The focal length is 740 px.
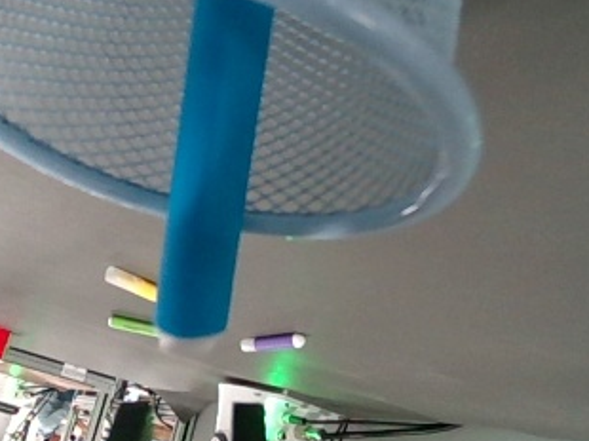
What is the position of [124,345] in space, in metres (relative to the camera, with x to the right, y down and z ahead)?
(-0.289, 0.211, 1.231)

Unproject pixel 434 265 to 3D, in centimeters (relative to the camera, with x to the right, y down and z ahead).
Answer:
(8.6, 2.8, 47.2)

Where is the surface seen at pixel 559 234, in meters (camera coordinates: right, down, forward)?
(0.133, 0.007, 0.385)

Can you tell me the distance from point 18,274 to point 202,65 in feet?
2.542

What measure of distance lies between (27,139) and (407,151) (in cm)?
6.9

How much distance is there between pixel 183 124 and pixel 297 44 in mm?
30

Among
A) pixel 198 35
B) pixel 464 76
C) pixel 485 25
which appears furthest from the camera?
pixel 464 76

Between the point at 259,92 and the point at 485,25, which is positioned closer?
the point at 259,92

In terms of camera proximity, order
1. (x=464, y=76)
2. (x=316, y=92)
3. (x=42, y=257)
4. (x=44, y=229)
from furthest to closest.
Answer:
(x=42, y=257) → (x=44, y=229) → (x=464, y=76) → (x=316, y=92)

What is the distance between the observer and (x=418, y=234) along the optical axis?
1.398 ft

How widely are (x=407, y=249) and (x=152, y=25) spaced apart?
0.331m

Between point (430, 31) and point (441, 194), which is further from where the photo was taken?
point (441, 194)

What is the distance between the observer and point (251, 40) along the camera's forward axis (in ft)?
0.386

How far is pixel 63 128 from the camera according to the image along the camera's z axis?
0.139 m

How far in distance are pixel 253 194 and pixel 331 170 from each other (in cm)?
1.8

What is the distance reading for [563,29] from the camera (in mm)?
232

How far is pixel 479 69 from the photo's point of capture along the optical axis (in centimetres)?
26.1

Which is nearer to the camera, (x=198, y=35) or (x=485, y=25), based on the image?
(x=198, y=35)

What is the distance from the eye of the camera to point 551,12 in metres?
0.226

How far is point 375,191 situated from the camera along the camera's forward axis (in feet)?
0.452

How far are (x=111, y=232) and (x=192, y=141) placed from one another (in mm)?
464

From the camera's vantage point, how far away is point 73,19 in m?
0.132

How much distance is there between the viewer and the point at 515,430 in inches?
42.81
